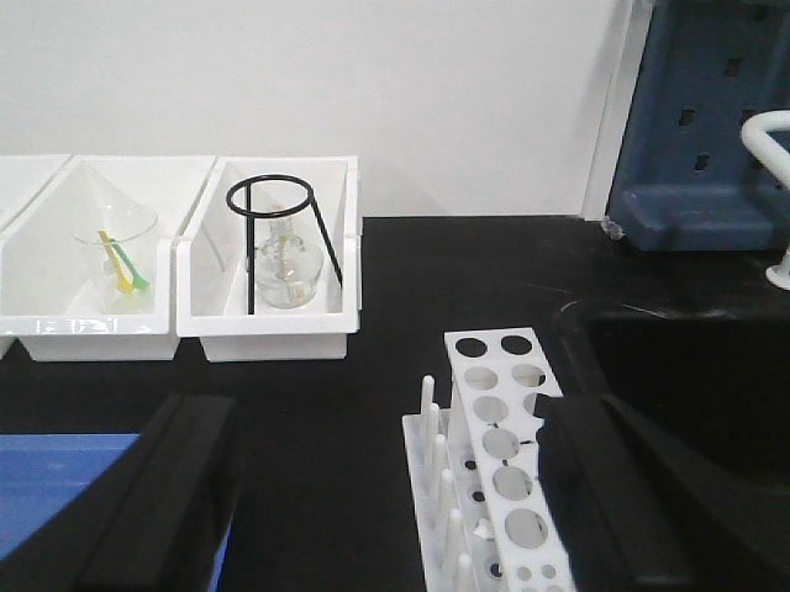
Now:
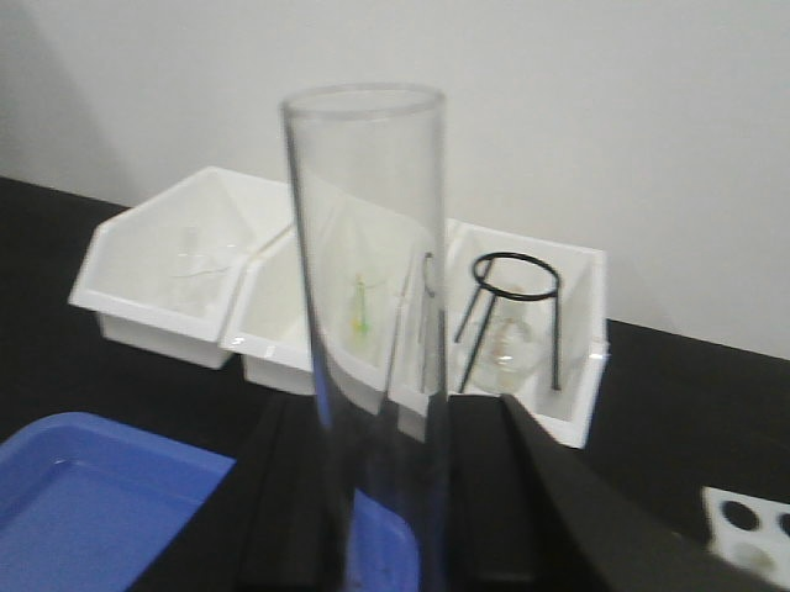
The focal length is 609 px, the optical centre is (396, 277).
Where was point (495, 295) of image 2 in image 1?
[252, 218]
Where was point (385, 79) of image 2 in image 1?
[101, 23]
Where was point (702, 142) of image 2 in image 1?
[419, 35]
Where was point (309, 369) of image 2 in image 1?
[84, 334]
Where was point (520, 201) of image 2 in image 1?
[277, 123]
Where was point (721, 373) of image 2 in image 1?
[484, 239]
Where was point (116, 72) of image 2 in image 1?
out of view
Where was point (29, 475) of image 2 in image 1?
out of view
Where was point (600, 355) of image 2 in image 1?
[354, 249]
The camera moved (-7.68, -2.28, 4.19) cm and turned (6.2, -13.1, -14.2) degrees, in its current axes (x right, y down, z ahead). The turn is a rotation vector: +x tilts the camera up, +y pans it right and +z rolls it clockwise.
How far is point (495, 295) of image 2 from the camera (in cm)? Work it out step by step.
Match in image 1: (252, 218)
Lens distortion: small
With the camera's turn undone = (252, 218) rotated by (-6.2, 13.1, 14.2) degrees = (403, 269)
Disparity in x = 403 - 495 = -92 px
Pixels from centre = 403 - 396 = 7 px
Depth = (focal length * move right - pixels from centre * move ahead) / disparity = (609 * (-7.68) - 7 * 4.19) / (-92) = (-4677.12 - 29.33) / (-92) = -4706.45 / (-92) = 51.2 cm
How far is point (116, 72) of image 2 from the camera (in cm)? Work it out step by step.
Match in image 1: out of view, so can't triangulate
Depth by eye ≈ 78.4 cm
